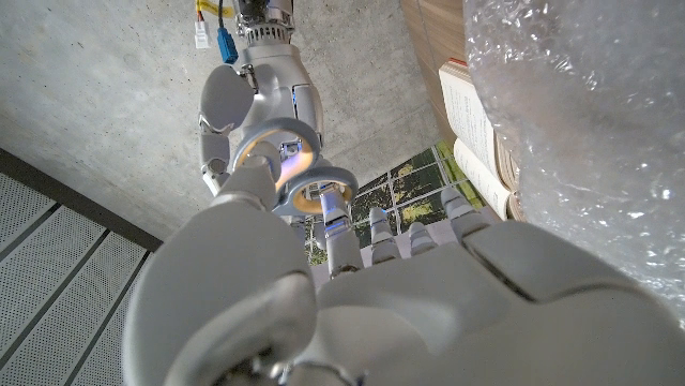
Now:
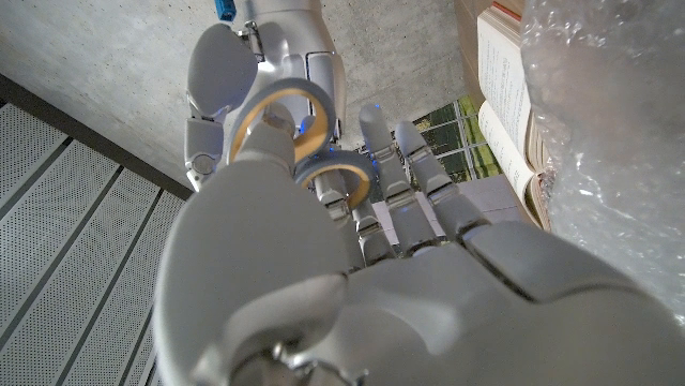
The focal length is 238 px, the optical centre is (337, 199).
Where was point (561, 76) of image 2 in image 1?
[503, 85]
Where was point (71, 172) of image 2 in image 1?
[53, 238]
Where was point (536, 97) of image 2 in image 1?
[488, 105]
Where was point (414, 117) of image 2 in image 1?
[398, 162]
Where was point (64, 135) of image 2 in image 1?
[52, 202]
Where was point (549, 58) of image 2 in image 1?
[492, 74]
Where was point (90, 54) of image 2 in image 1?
[91, 124]
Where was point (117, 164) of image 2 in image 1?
[103, 228]
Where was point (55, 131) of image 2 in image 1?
[43, 198]
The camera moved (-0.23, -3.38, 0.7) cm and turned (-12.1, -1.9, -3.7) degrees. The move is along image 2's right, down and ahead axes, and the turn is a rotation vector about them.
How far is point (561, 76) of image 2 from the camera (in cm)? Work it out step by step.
In image 1: (503, 85)
Lens distortion: small, but non-square pixels can throw off triangulation
Depth by eye ≈ 14.1 cm
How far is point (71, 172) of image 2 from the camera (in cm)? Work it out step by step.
In image 1: (53, 238)
Lens distortion: small
With the camera's turn undone = (53, 238) rotated by (12.1, 1.9, 3.7) degrees = (72, 170)
Shift in y = 170 - 172 = -2 px, too small to triangulate
Depth by eye ≈ 103.6 cm
